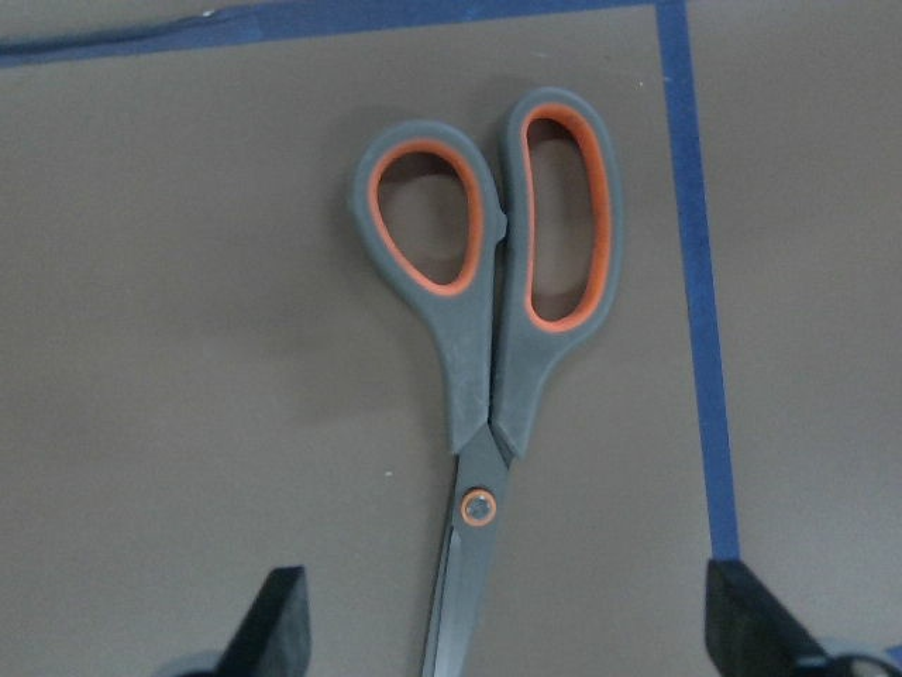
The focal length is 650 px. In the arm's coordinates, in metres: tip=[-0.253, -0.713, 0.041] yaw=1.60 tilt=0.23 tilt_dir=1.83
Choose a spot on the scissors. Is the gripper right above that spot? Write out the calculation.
Scissors: pixel (465, 368)
Spot straight below the gripper: (471, 532)
Gap right in the picture ≈ -0.002 m
Gap up in the picture ≈ 0.048 m
Picture right, in the arm's axes = (cos(yaw), sin(yaw)) = (cos(1.60), sin(1.60)) = (-0.029, 1.000)
Picture up, in the arm's axes = (-sin(yaw), cos(yaw)) = (-1.000, -0.029)
Move = gap right * picture right + gap up * picture up = -0.002 * (-0.029, 1.000) + 0.048 * (-1.000, -0.029) = (-0.048, -0.003) m
Goal = tip + move = (-0.253, -0.713) + (-0.048, -0.003) = (-0.301, -0.716) m
Distance to move = sqrt((-0.048)^2 + (-0.003)^2) = 0.048 m
Lined up (within 0.02 m)? 0.048 >= 0.02, so no
